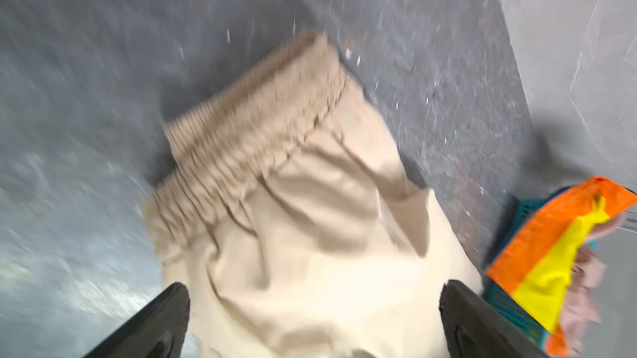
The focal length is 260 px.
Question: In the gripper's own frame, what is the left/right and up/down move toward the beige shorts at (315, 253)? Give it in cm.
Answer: right: 0.1 cm, down: 3.2 cm

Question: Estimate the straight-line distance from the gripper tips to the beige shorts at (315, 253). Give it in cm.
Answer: 6.1 cm

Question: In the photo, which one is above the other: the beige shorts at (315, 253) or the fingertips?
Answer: the beige shorts at (315, 253)

